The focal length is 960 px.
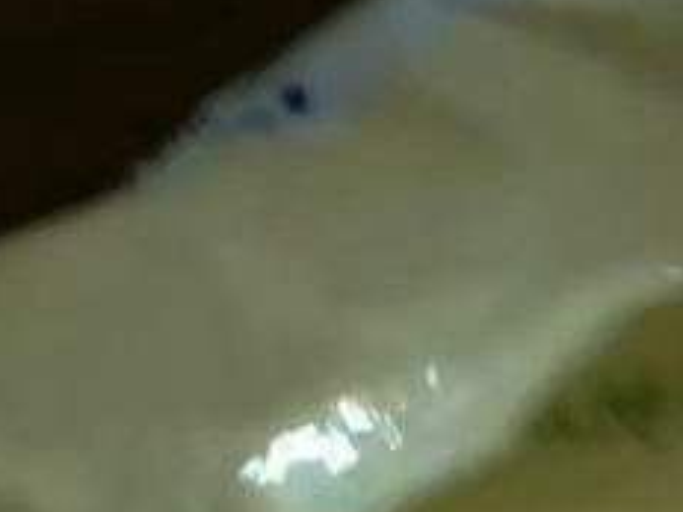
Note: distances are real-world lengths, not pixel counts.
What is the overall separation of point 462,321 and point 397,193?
0.041 feet

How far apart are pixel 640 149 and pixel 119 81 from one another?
0.045 metres

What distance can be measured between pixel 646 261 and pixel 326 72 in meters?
0.032

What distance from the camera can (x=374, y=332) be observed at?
84 mm

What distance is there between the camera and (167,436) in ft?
0.279

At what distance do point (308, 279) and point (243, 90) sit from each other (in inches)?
0.69

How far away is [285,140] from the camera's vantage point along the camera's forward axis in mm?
84

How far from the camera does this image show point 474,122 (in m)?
0.083

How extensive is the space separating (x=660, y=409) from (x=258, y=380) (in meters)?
0.036

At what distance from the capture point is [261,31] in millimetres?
85

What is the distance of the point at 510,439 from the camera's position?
8.8 centimetres

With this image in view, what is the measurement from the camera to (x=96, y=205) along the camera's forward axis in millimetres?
88

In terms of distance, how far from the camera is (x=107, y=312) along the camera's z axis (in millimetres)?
85

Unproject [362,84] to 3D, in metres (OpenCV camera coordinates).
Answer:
(0.002, -0.014, 0.083)

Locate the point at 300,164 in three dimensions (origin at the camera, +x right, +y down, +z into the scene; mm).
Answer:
(-4, -8, 84)

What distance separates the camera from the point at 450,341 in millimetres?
85

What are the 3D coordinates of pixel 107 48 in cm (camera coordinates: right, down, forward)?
(-2.0, -1.8, 8.4)

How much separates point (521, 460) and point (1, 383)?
1.90 inches
